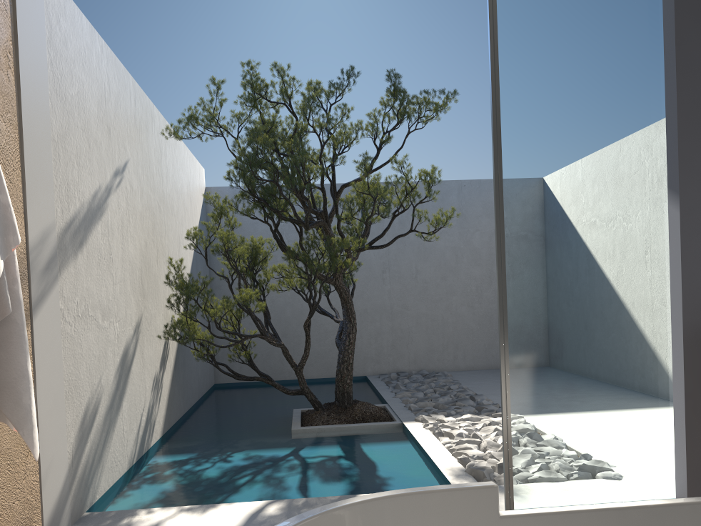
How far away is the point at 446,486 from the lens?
146 cm

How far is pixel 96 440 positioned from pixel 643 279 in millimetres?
3260

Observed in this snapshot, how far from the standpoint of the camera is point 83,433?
3.58 meters

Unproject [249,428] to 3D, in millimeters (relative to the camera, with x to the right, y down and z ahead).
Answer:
(-956, 1562, 5877)

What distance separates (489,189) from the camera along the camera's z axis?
9233 millimetres

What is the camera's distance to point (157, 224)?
580cm

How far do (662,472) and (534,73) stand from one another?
215 centimetres

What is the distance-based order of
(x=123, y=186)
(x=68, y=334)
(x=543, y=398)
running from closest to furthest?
1. (x=543, y=398)
2. (x=68, y=334)
3. (x=123, y=186)

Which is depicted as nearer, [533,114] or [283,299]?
[533,114]

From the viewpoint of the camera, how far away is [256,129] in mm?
4757

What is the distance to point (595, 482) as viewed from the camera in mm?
3171

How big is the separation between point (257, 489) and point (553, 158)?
2660mm

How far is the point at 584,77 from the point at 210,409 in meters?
5.28

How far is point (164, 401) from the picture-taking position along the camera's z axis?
565cm

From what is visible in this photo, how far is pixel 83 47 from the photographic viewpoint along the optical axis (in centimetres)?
404

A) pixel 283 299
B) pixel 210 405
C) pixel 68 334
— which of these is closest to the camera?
pixel 68 334

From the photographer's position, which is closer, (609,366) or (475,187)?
(609,366)

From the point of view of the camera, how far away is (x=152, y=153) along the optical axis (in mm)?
5778

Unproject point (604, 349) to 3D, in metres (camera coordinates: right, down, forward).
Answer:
(1.30, 0.44, 3.21)

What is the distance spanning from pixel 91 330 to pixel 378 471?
6.86 ft

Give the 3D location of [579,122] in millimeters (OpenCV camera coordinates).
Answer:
(1159, -707, 3259)

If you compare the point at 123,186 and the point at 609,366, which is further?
the point at 123,186

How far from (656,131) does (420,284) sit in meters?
5.90
